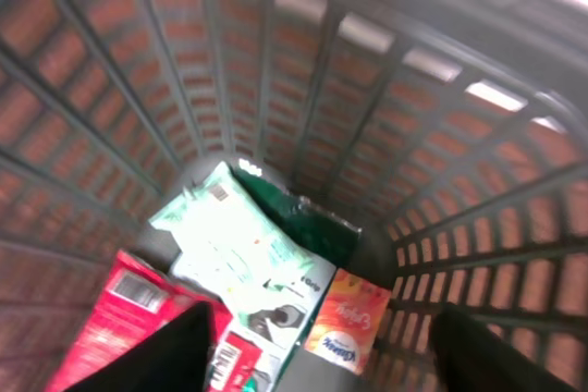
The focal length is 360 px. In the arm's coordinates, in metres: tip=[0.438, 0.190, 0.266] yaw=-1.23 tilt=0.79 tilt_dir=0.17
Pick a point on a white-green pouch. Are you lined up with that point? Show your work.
White-green pouch: pixel (243, 234)
Going straight down, the gripper lands at: (276, 315)
Gap right in the picture ≈ -0.033 m
Gap up in the picture ≈ 0.067 m
Picture right, in the arm's axes = (cos(yaw), sin(yaw)) = (cos(-1.23), sin(-1.23)) = (0.334, -0.942)
Picture up, in the arm's axes = (-sin(yaw), cos(yaw)) = (0.942, 0.334)
Move = gap right × picture right + gap up × picture up = -0.033 × (0.334, -0.942) + 0.067 × (0.942, 0.334) = (0.052, 0.053) m
New position = tip + move = (0.438, 0.190) + (0.052, 0.053) = (0.490, 0.243) m
Length of the move = √(0.052² + 0.053²) = 0.074 m
Lined up (within 0.02 m)? 0.074 ≥ 0.02, so no
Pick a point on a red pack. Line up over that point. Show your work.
Red pack: pixel (122, 306)
Going straight down, the gripper lands at: (276, 315)
Gap right in the picture ≈ -0.121 m
Gap up in the picture ≈ 0.006 m
Picture right, in the arm's axes = (cos(yaw), sin(yaw)) = (cos(-1.23), sin(-1.23)) = (0.334, -0.942)
Picture up, in the arm's axes = (-sin(yaw), cos(yaw)) = (0.942, 0.334)
Move = gap right × picture right + gap up × picture up = -0.121 × (0.334, -0.942) + 0.006 × (0.942, 0.334) = (-0.035, 0.116) m
New position = tip + move = (0.438, 0.190) + (-0.035, 0.116) = (0.403, 0.306) m
Length of the move = √((-0.035)² + 0.116²) = 0.121 m
Already lined up (within 0.02 m)? 0.121 ≥ 0.02, so no
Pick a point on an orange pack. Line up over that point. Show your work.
Orange pack: pixel (348, 322)
Going straight down, the gripper lands at: (276, 315)
Gap right in the picture ≈ 0.063 m
Gap up in the picture ≈ -0.006 m
Picture right, in the arm's axes = (cos(yaw), sin(yaw)) = (cos(-1.23), sin(-1.23)) = (0.334, -0.942)
Picture up, in the arm's axes = (-sin(yaw), cos(yaw)) = (0.942, 0.334)
Move = gap right × picture right + gap up × picture up = 0.063 × (0.334, -0.942) + (-0.006) × (0.942, 0.334) = (0.015, -0.061) m
New position = tip + move = (0.438, 0.190) + (0.015, -0.061) = (0.453, 0.129) m
Length of the move = √(0.015² + (-0.061)²) = 0.063 m
Already lined up (within 0.02 m)? 0.063 ≥ 0.02, so no
